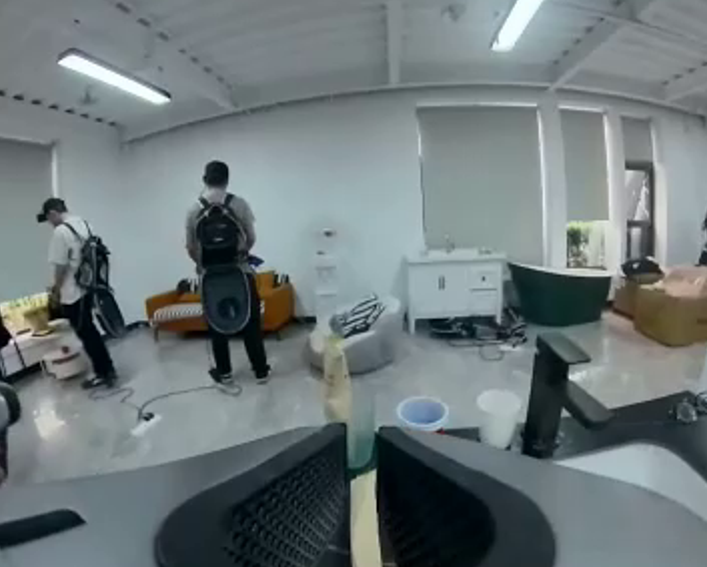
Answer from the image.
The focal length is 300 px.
nearest pick (the spot at pixel 537,307, the spot at pixel 449,367): The spot at pixel 449,367.
the spot at pixel 191,279 or the spot at pixel 475,145 in front: The spot at pixel 475,145.
the spot at pixel 353,295 range from camera: 3.54 metres.
the spot at pixel 303,305 distance from viewpoint: 3.65 metres.
distance from camera to the spot at pixel 589,251: 3.38 metres.
